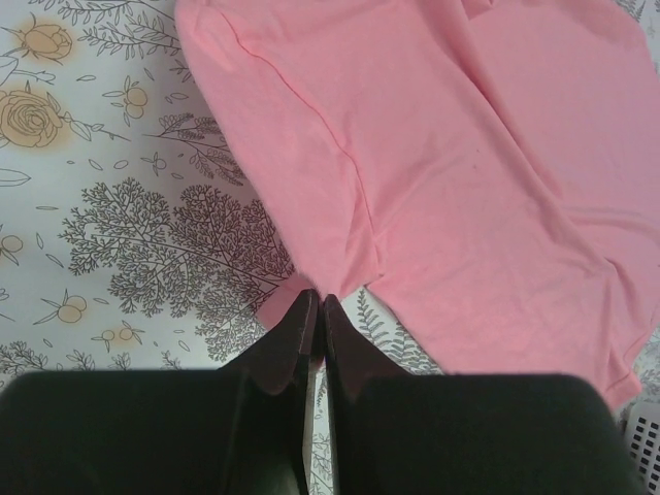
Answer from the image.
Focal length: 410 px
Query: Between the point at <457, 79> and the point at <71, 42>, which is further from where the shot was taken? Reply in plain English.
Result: Looks like the point at <457, 79>.
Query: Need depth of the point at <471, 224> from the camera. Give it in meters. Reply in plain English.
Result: Around 0.338 metres.
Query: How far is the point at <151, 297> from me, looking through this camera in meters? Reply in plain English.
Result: I'd estimate 0.229 metres.
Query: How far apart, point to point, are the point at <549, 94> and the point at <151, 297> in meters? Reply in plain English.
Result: Around 0.377 metres, point to point.
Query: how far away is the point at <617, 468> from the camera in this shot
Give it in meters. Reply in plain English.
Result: 0.030 metres or so.
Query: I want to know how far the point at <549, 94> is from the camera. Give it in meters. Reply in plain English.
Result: Roughly 0.368 metres from the viewpoint.
